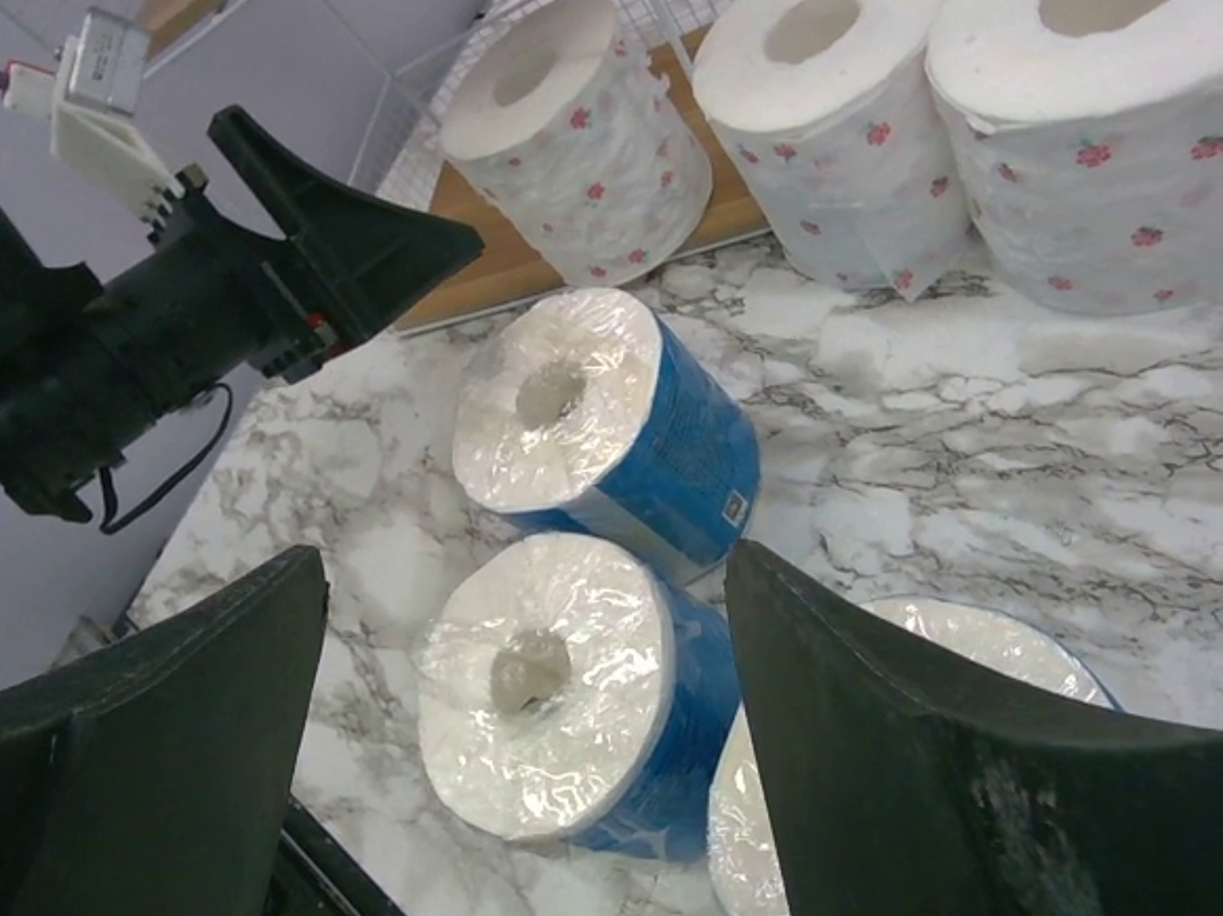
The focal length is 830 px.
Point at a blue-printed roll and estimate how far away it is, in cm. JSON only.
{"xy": [594, 428], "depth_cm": 32.6}
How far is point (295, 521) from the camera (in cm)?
59.9
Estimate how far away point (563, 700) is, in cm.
28.0
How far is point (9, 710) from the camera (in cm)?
7.7
